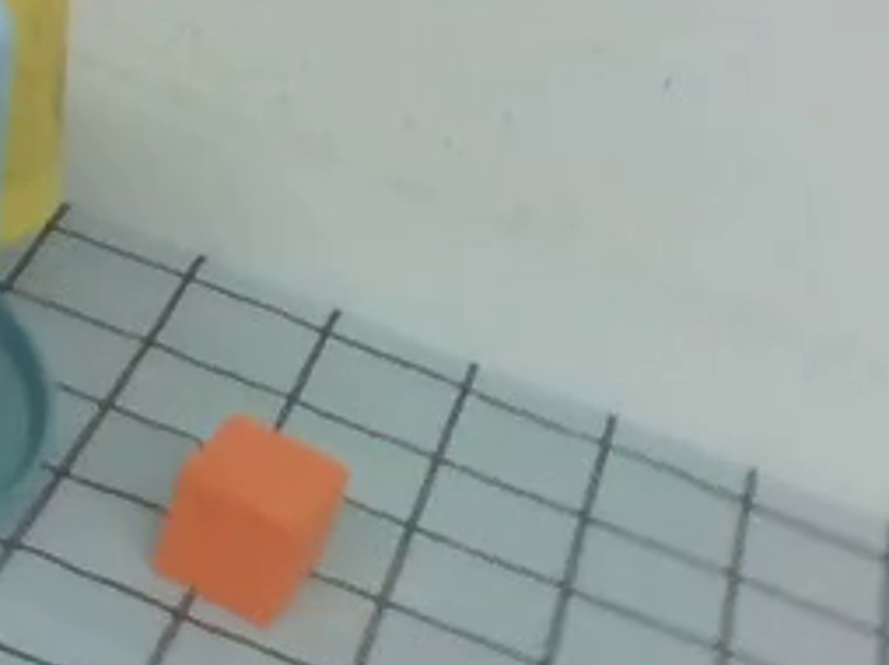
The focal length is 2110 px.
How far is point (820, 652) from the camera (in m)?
0.60
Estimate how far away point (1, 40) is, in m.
0.46
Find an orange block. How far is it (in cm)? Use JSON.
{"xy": [257, 491], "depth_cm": 52.8}
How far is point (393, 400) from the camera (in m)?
0.64
